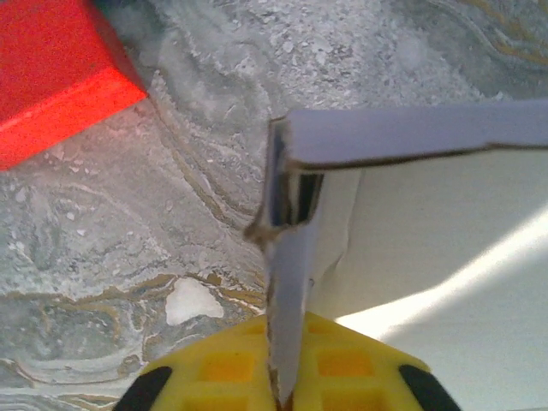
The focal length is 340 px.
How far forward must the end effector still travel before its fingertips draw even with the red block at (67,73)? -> 2.8 centimetres
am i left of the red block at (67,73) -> no
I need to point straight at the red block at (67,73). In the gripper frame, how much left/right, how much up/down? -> left: 5.9 centimetres / up: 6.5 centimetres
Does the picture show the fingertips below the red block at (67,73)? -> yes
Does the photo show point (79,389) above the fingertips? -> no
